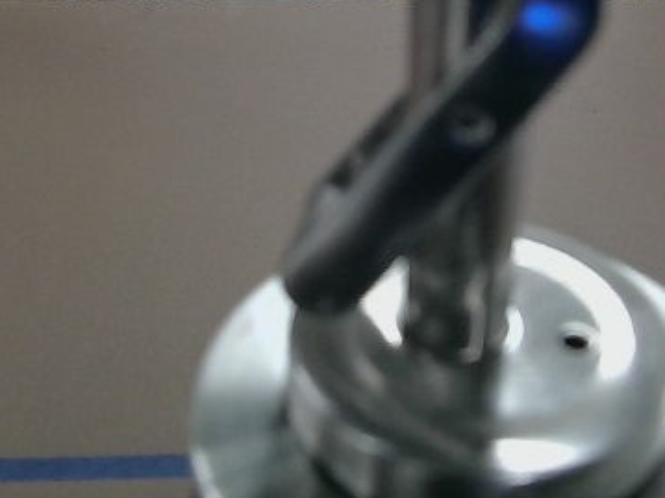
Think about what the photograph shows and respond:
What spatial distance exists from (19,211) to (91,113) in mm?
94

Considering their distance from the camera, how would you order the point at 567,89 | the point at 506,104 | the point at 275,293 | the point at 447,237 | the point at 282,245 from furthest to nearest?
the point at 567,89
the point at 282,245
the point at 275,293
the point at 447,237
the point at 506,104

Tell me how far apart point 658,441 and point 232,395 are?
3.64 inches

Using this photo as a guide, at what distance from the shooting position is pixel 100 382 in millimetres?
348

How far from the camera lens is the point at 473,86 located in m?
0.132

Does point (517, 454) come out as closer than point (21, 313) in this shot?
Yes

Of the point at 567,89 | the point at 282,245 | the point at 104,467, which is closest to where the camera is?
the point at 104,467

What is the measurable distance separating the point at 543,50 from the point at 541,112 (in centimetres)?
39.2

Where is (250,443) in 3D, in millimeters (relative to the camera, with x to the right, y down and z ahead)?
(-18, 42, 188)

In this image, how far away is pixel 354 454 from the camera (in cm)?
16.8

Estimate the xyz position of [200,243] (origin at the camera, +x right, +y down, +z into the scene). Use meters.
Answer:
(-0.063, -0.003, 0.413)

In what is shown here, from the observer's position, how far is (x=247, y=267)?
1.313 ft

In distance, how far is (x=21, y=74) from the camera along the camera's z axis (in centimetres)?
53.7

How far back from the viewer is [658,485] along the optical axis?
173 millimetres

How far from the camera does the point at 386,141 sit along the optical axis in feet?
0.471

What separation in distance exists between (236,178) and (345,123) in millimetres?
80

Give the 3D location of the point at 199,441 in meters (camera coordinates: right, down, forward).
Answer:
(-0.029, 0.043, 0.192)

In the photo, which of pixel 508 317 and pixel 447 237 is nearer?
pixel 447 237

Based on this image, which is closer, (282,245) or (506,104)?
(506,104)

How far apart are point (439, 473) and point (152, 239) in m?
0.281

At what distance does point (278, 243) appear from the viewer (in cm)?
41.3

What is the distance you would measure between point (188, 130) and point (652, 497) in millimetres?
369

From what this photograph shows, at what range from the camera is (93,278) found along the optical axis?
39.5 cm
